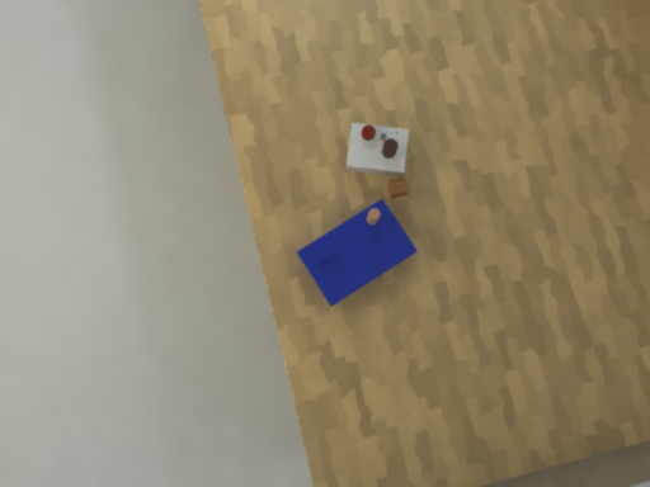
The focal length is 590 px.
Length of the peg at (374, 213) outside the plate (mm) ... 48 millimeters
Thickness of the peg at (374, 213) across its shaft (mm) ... 21 millimeters
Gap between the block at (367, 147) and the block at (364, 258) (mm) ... 53 millimeters
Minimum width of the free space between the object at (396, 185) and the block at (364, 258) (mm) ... 19 millimeters
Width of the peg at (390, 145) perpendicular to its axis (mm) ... 28 millimeters
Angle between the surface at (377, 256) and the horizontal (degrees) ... 0 deg
